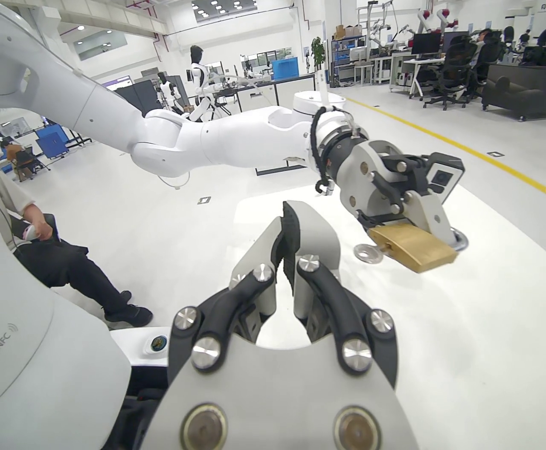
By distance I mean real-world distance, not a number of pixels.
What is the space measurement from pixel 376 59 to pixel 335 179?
6.328m

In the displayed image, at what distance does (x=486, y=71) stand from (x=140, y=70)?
25.248 ft

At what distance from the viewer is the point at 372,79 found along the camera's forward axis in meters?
5.451

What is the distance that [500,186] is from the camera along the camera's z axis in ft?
5.057

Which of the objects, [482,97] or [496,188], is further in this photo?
[482,97]

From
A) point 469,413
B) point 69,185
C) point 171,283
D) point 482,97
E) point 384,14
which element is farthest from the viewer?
point 384,14

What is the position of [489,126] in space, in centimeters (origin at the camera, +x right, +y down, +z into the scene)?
(280.4, -117.8, 250.9)

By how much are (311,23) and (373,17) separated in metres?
1.583

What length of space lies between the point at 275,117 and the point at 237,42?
689.6cm

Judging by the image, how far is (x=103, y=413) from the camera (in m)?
0.275

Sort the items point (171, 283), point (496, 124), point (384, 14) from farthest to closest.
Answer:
1. point (384, 14)
2. point (496, 124)
3. point (171, 283)

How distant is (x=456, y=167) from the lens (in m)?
0.213

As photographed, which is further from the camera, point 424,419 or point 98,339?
point 98,339

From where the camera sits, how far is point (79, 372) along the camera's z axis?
248mm

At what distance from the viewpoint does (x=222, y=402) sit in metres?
0.052

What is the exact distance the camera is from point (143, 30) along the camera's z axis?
4.857 meters

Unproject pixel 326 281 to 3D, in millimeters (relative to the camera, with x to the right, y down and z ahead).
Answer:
(19, 26, 80)

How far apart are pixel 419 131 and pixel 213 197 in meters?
2.880

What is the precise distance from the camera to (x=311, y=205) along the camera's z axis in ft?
1.836

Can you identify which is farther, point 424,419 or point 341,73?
point 341,73

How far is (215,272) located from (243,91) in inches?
76.37

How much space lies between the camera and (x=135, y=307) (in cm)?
116.9

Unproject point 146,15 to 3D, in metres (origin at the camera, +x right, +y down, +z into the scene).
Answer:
(-3.444, -5.218, 4.777)
